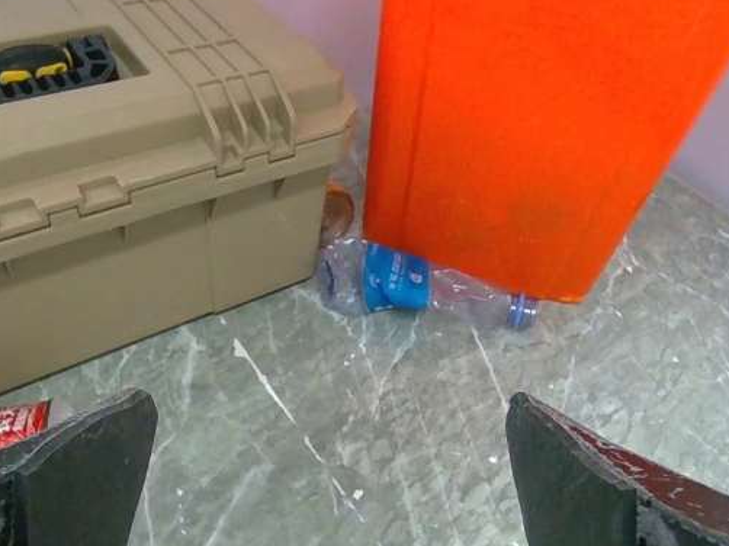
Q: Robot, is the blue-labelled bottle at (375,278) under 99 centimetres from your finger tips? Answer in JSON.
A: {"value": true}
